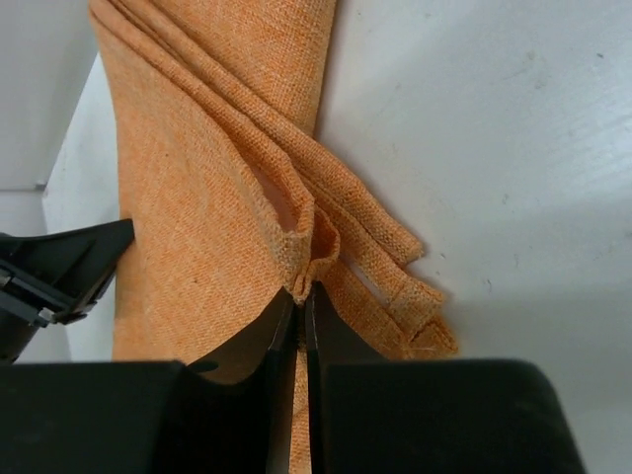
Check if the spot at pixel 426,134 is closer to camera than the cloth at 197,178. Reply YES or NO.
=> YES
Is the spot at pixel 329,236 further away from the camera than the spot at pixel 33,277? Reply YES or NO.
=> NO
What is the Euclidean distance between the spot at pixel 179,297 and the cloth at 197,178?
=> 8.1 centimeters
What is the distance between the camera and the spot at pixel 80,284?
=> 30.7 centimeters
